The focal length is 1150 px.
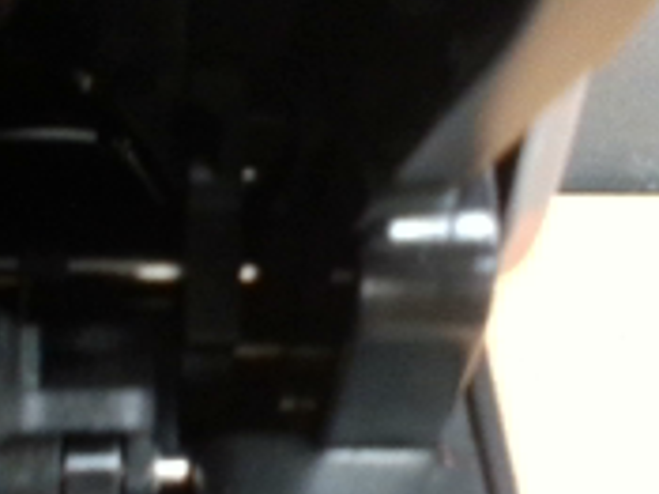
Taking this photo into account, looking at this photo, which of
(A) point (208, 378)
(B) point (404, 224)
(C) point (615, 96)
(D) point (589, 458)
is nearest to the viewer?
(B) point (404, 224)

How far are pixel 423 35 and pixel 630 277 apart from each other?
17.82 inches

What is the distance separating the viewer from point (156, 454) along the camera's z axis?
0.10 meters

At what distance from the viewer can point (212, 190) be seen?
0.11 meters

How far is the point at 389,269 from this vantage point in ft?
0.29

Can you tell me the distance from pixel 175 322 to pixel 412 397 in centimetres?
2.8

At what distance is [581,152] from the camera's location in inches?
21.04

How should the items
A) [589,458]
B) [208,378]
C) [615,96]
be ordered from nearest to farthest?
[208,378] < [589,458] < [615,96]

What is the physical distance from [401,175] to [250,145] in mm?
32

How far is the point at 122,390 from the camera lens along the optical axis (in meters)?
0.09

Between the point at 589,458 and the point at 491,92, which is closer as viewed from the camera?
the point at 491,92

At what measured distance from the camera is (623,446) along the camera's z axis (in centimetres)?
44.2

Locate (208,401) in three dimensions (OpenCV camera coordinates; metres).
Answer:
(-0.012, 0.015, 0.114)

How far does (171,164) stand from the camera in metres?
0.11

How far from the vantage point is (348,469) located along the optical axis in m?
0.10

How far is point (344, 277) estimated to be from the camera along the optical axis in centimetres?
9.3

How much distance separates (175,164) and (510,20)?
0.06m

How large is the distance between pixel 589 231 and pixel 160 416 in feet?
1.39

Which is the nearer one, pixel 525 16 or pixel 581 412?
pixel 525 16

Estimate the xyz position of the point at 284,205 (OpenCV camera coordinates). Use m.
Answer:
(-0.004, -0.004, 0.104)

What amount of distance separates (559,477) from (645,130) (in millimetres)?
180

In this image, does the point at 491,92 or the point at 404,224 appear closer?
the point at 491,92

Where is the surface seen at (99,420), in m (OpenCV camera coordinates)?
(-0.018, 0.014, 0.090)
